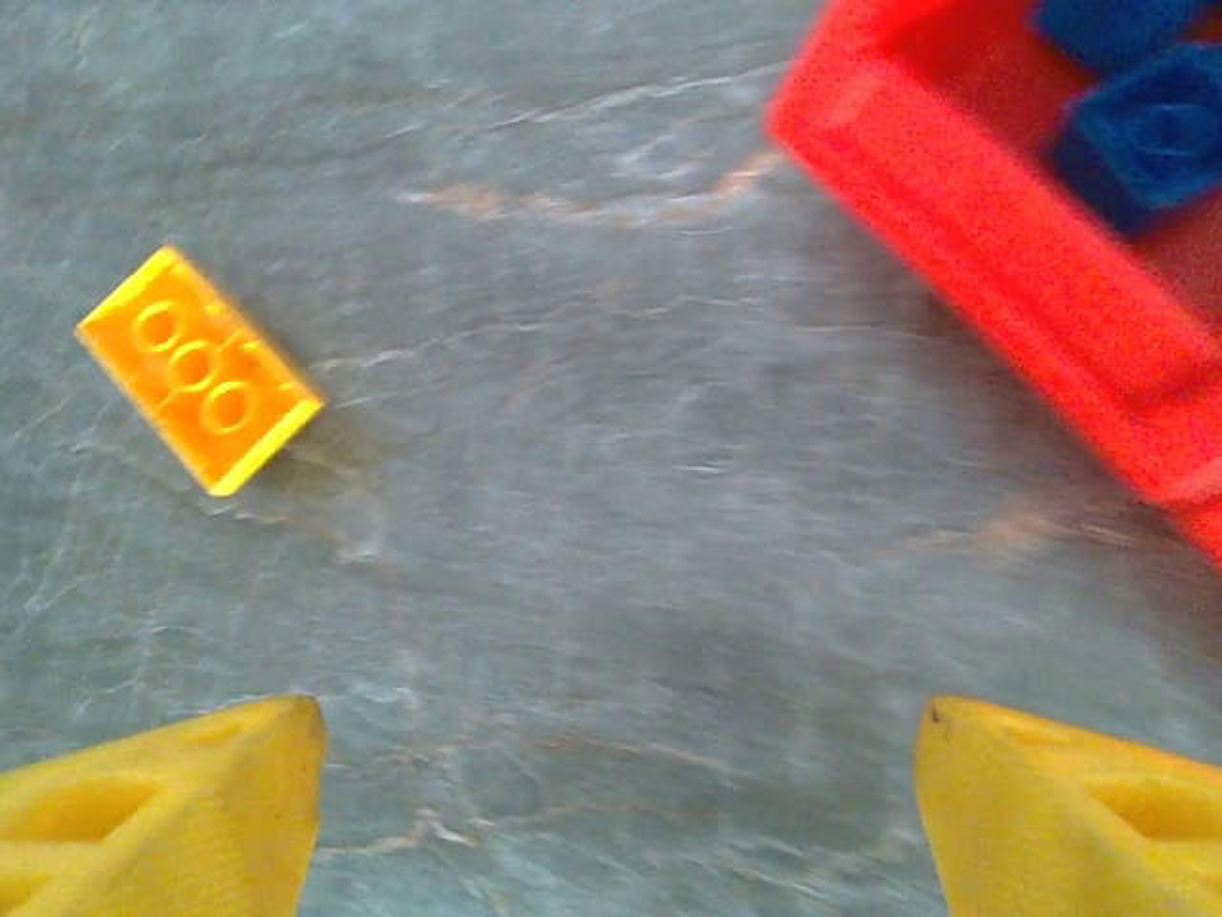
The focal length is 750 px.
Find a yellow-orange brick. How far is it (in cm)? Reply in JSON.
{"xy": [197, 369], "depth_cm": 18.7}
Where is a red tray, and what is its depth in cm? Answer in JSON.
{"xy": [957, 193], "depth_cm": 15.1}
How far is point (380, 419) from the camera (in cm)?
19.9
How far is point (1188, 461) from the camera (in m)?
0.135
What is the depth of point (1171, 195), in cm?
16.3
